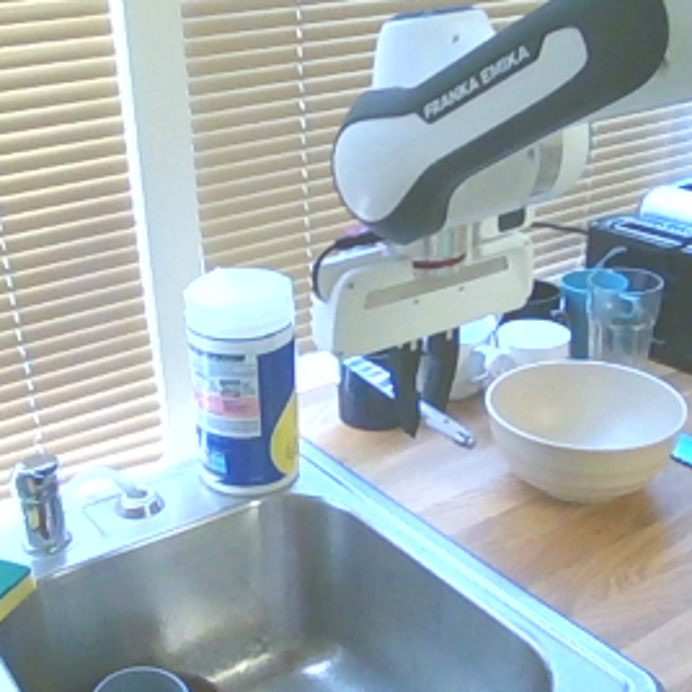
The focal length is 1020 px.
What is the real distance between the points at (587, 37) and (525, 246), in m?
0.349
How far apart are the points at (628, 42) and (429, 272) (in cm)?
32.5
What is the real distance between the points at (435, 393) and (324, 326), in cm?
13.8
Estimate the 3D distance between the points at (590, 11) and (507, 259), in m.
0.363
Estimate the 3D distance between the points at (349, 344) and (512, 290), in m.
0.160
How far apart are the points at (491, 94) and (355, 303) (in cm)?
26.0
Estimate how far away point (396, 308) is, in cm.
80.5
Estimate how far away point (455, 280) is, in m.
0.826
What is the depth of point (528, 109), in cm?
53.5
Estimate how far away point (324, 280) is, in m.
0.779
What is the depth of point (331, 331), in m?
0.787
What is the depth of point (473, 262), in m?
0.827
